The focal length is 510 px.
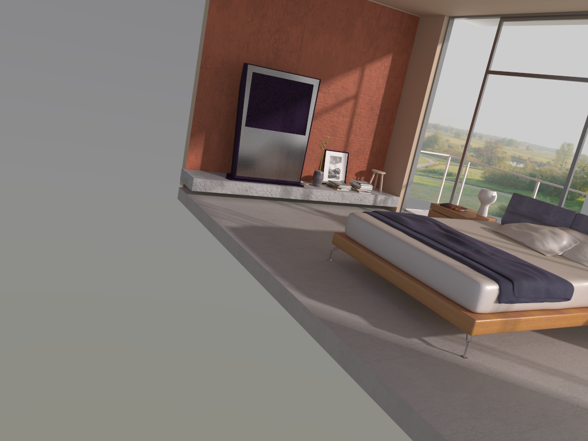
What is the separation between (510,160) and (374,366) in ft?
75.3

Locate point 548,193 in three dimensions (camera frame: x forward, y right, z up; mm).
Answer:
(23828, 11916, 1276)

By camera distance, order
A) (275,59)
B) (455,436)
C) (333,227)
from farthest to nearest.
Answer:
(275,59) > (333,227) > (455,436)

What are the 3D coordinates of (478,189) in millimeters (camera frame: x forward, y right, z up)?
(24418, 8852, 1501)

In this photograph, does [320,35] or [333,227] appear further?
[320,35]

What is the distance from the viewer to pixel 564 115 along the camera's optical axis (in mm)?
23003

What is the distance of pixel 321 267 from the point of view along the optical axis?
5.08 meters

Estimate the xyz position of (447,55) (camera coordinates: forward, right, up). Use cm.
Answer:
(2349, 706, 762)

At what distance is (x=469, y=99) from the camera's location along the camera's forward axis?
77.7 ft

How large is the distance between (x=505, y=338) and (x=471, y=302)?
748 millimetres

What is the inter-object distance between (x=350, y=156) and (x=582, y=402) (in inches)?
221

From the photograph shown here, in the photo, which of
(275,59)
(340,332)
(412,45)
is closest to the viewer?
(340,332)

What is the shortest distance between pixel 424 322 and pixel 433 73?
5.04 meters

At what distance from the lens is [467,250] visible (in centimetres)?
443

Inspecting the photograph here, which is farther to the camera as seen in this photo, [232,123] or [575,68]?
[575,68]

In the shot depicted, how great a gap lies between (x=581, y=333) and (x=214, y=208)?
4.25 metres

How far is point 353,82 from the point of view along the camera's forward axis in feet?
26.5

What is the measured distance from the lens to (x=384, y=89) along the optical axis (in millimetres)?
8375

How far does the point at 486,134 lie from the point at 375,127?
1731 cm

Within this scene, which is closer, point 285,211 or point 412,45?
point 285,211

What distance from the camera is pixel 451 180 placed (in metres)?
24.6

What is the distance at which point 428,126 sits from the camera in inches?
957

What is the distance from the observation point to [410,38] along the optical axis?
8.30 metres
